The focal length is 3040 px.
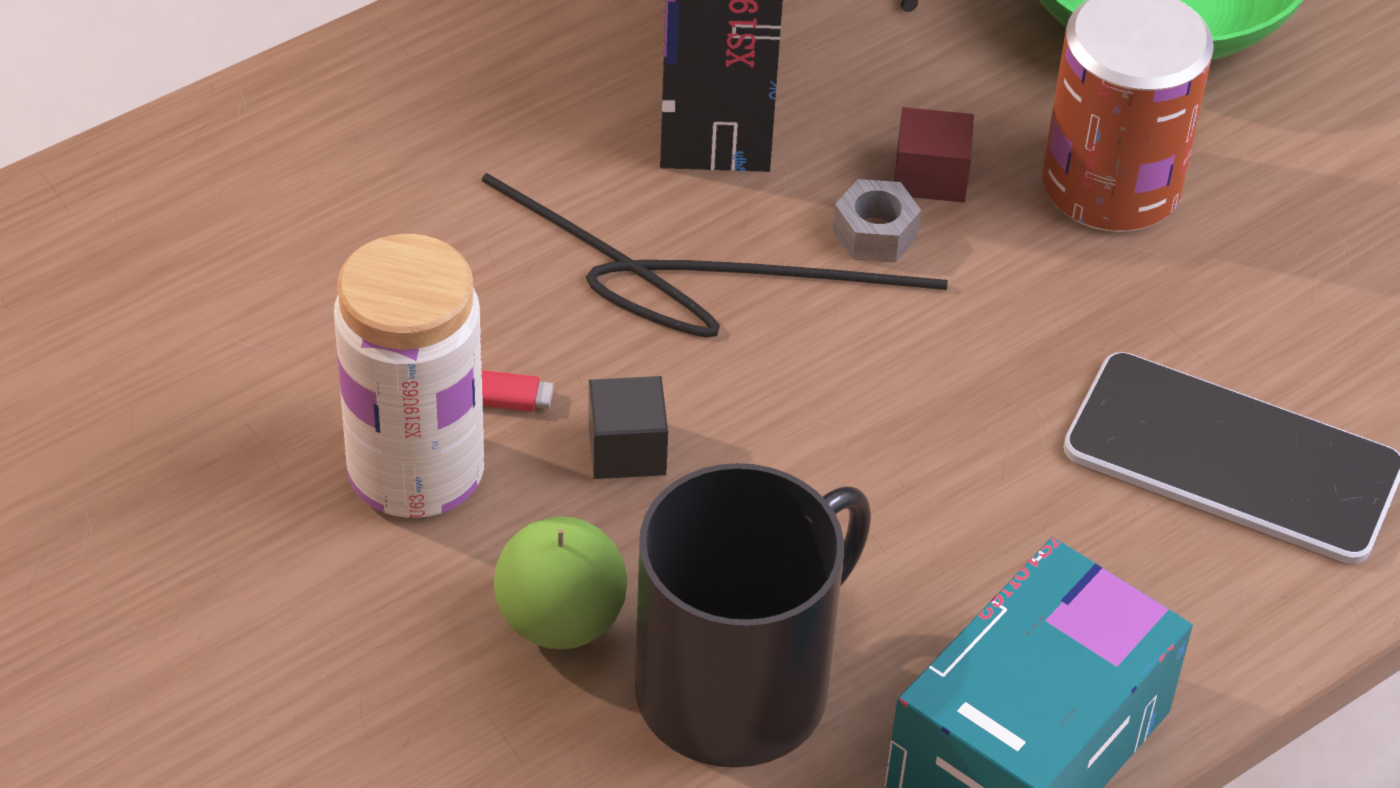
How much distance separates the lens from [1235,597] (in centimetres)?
143.2

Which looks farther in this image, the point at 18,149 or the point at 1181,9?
the point at 18,149

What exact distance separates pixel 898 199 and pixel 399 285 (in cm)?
32.0

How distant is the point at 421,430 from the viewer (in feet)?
4.565

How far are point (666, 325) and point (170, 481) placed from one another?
10.21 inches

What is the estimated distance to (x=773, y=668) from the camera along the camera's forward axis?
130.7 centimetres

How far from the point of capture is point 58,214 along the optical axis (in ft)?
5.144

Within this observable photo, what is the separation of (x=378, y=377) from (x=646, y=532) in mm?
149

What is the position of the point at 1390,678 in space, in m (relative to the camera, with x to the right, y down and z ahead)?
(0.492, 0.203, 2.165)

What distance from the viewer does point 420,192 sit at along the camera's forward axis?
1587 millimetres

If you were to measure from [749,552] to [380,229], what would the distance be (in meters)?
0.309

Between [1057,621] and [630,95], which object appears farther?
[630,95]

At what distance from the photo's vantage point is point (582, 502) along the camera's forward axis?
57.32 inches

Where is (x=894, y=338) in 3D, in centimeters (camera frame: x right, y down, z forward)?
(9.8, -2.8, 153.2)

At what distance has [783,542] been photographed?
4.479ft

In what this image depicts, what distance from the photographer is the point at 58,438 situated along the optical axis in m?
1.471

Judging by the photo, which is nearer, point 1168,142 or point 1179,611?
point 1179,611
